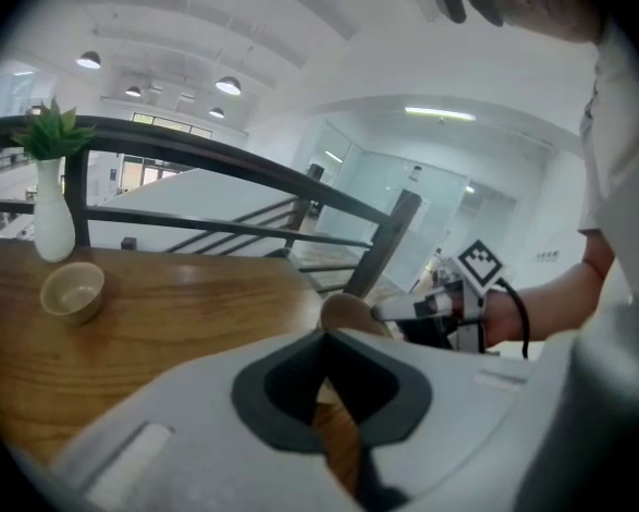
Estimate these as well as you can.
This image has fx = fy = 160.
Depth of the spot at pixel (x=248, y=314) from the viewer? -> roughly 31 cm
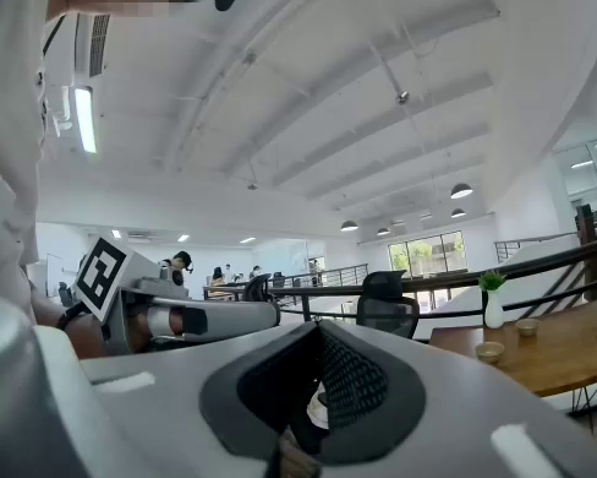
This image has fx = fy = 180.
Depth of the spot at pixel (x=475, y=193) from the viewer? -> roughly 485 cm
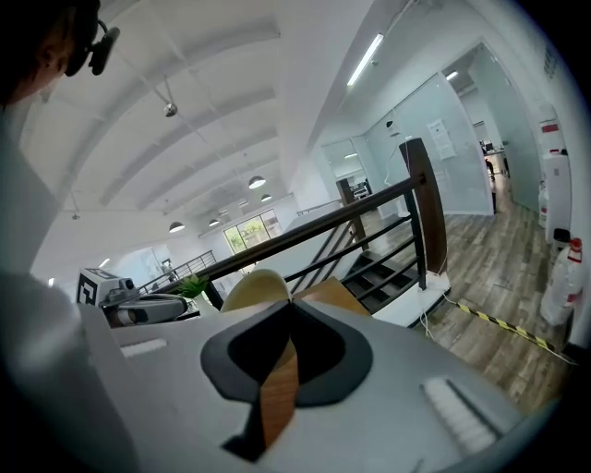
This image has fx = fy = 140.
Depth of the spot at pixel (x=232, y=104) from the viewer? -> roughly 227 cm
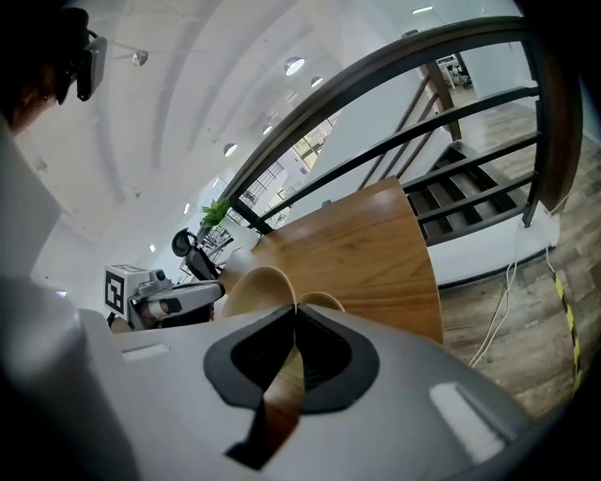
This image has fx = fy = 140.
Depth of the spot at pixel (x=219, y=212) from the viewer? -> roughly 58 cm
